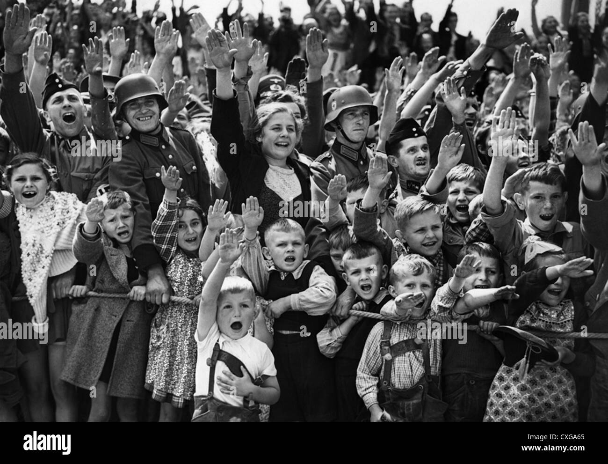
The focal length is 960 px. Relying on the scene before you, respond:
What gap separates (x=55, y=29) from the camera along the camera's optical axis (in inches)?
340

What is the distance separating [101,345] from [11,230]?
903 mm

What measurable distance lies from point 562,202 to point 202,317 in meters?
2.17

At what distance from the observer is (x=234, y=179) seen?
233 inches

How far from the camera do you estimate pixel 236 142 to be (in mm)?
5781

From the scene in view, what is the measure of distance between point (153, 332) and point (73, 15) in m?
4.15

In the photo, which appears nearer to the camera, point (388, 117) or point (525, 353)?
point (525, 353)

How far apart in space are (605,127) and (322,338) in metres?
2.44

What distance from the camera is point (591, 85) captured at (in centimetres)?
604

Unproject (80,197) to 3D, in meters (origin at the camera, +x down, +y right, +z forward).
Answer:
(-0.22, -1.43, 6.12)

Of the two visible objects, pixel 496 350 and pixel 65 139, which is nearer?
pixel 496 350

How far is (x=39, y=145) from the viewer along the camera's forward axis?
19.9 ft

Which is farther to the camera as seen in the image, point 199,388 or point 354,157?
point 354,157

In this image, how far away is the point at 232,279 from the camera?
17.6ft

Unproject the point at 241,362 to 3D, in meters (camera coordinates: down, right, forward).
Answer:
(0.71, -0.35, 5.27)

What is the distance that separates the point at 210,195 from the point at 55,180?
97 cm

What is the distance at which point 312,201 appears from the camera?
19.1 feet

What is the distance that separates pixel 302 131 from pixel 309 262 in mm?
1306

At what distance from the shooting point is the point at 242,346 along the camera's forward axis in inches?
209

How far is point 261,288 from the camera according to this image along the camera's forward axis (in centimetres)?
555

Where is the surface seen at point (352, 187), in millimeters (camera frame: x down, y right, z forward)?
(-270, 300, 5879)
